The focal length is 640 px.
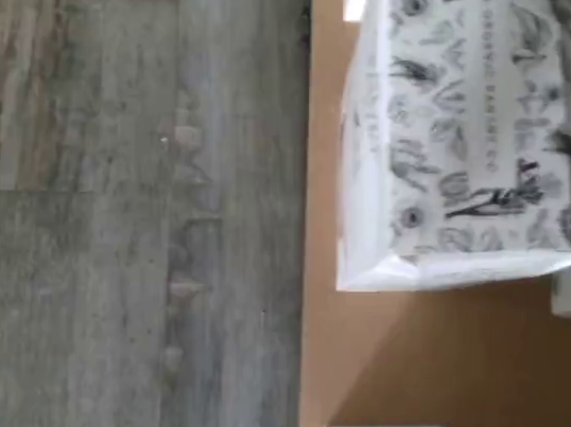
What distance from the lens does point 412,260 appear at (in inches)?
7.85

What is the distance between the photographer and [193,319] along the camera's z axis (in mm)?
441

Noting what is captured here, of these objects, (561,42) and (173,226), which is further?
(173,226)

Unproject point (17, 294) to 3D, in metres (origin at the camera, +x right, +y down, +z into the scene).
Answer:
(-0.183, 0.055, 0.440)

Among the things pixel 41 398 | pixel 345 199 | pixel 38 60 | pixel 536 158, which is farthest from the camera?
pixel 38 60

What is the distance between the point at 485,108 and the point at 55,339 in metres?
0.340

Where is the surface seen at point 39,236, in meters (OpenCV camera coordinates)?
(-0.171, 0.016, 0.447)

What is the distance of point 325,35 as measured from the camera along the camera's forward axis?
40.7 cm

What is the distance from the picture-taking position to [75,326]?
437mm

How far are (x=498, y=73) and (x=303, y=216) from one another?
26.2cm

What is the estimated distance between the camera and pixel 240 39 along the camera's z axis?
0.479 metres

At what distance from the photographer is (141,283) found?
0.444m

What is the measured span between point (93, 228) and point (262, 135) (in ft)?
0.449

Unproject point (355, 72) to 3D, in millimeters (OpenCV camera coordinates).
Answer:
(33, -67, 306)

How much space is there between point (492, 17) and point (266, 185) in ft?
0.874

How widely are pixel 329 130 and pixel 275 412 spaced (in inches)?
7.58

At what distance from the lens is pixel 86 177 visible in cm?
45.6

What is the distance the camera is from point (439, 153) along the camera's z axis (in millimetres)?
202

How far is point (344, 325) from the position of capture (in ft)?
1.227

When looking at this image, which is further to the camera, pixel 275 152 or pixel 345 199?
pixel 275 152

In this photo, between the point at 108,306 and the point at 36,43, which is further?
the point at 36,43

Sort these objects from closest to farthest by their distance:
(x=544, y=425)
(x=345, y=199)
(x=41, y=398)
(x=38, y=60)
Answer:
(x=345, y=199) → (x=544, y=425) → (x=41, y=398) → (x=38, y=60)

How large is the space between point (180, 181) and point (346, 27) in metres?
0.157
